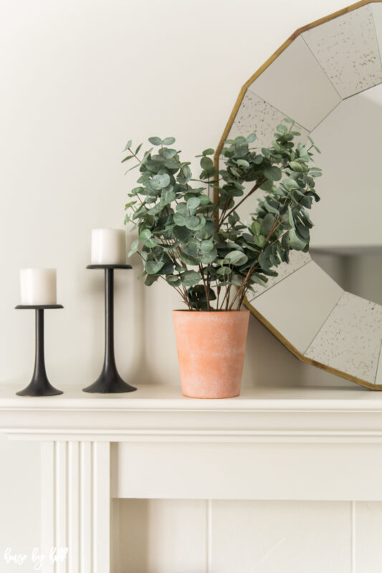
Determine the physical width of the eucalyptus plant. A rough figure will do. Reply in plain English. Edge to edge, the eucalyptus plant spans 0.4 m.
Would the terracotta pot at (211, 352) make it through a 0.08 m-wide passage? no
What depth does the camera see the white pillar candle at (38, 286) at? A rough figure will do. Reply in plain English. The distance between the camera and the white pillar candle at (38, 286) comes out to 1.6 m.
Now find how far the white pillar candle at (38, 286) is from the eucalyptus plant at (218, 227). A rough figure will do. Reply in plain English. The eucalyptus plant at (218, 227) and the white pillar candle at (38, 286) sit about 0.4 m from each other.
